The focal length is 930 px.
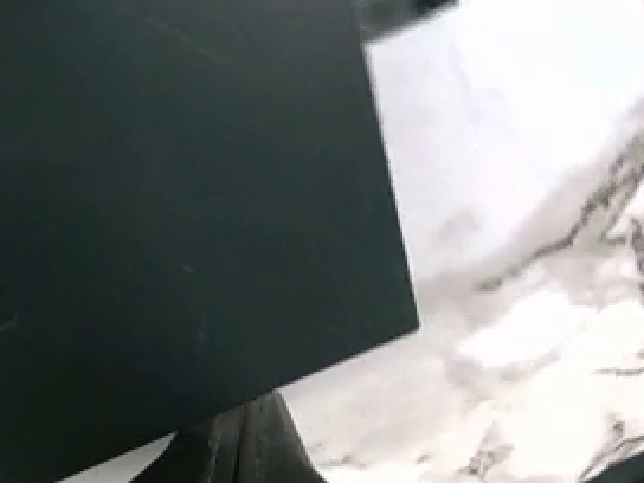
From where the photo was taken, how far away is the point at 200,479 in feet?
0.327

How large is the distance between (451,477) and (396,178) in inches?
2.68

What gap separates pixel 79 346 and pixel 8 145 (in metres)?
0.026

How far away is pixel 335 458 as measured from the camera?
0.165 metres

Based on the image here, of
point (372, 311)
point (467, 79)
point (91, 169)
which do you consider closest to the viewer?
point (91, 169)

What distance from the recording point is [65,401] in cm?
10.5

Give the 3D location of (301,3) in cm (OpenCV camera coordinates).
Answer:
(-0.2, -2.3, 9.3)

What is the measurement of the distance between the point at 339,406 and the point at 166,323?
6.1 centimetres

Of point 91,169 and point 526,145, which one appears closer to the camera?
point 91,169

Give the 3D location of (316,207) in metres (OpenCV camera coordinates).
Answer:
(-0.001, -0.004, 0.107)

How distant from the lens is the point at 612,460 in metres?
0.196

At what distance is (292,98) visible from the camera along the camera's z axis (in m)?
0.099

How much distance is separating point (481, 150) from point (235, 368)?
0.056 meters

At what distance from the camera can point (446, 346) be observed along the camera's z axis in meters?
0.163

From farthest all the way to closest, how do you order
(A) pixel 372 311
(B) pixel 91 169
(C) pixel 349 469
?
1. (C) pixel 349 469
2. (A) pixel 372 311
3. (B) pixel 91 169

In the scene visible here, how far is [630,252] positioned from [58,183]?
113 mm

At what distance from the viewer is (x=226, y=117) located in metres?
0.096

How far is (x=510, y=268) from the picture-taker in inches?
6.29

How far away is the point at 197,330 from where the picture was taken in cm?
10.8

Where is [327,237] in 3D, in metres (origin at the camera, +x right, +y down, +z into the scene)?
(0.001, 0.000, 0.110)

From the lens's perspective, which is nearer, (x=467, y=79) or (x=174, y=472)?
(x=174, y=472)

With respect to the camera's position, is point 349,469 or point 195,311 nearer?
point 195,311

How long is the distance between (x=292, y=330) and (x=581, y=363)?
0.084 m
